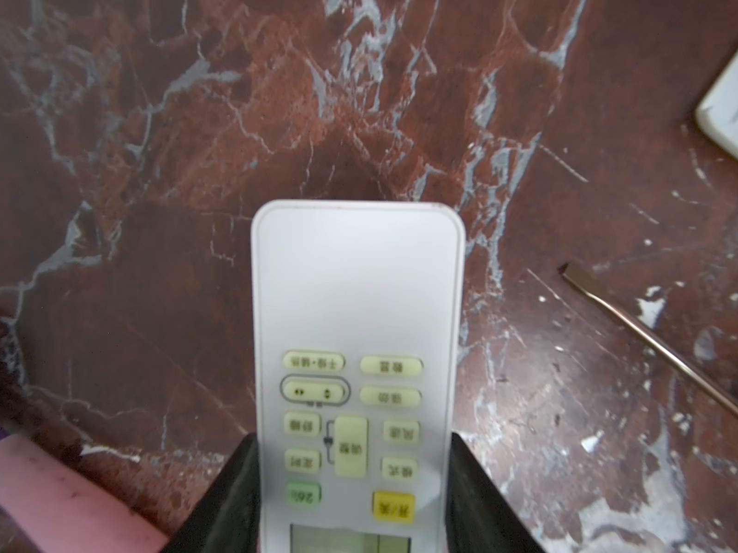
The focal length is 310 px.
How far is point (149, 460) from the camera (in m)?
0.132
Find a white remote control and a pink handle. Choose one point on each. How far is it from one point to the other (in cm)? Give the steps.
White remote control: at (357, 296), depth ≈ 7.9 cm
Pink handle: at (59, 494), depth ≈ 12.0 cm
Difference across the image ≈ 13.7 cm
Depth difference = 12.0 − 7.9 = 4.1 cm
Distance = √(difference across the image² + depth difference²) = √(13.7² + 4.1²) = 14.3 cm
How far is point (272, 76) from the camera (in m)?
0.115
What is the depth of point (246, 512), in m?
0.077
